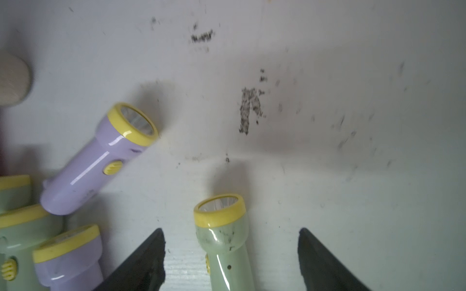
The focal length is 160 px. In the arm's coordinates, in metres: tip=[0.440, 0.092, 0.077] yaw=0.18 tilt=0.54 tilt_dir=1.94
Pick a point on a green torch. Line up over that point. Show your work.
Green torch: at (225, 244)
Going straight down, the gripper lands at: (238, 213)
Error right in the picture ≈ -0.009 m
Error up in the picture ≈ -0.022 m
Picture right, in the arm's axes = (cos(yaw), sin(yaw)) = (cos(0.18), sin(0.18)) = (0.984, 0.179)
Picture up, in the arm's axes = (-sin(yaw), cos(yaw)) = (-0.179, 0.984)
Move = error right * picture right + error up * picture up = -0.009 * (0.984, 0.179) + (-0.022) * (-0.179, 0.984) = (-0.005, -0.023) m
Goal = tip + move = (0.440, 0.092) + (-0.005, -0.023) = (0.435, 0.069) m
Distance to move = sqrt((-0.005)^2 + (-0.023)^2) = 0.024 m
Lined up already (within 0.02 m)? 0.024 >= 0.02, so no
